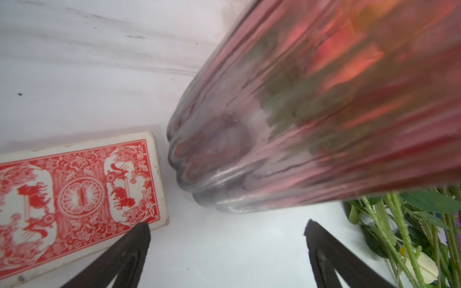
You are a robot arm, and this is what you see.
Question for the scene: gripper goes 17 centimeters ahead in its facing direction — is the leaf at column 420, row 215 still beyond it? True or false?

false

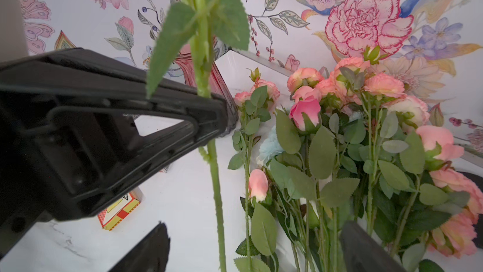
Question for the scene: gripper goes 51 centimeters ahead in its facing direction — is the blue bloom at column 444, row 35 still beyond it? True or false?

false

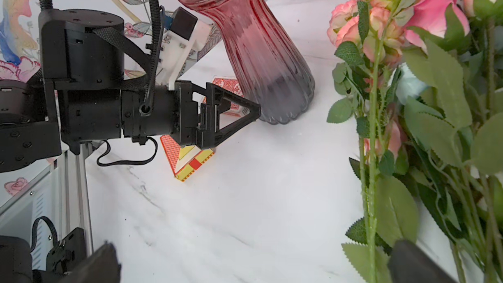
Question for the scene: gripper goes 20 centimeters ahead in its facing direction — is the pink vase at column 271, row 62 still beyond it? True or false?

true

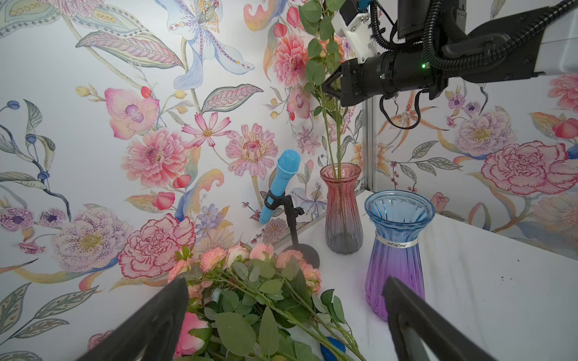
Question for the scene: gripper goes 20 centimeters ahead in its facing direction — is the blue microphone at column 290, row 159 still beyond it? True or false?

true

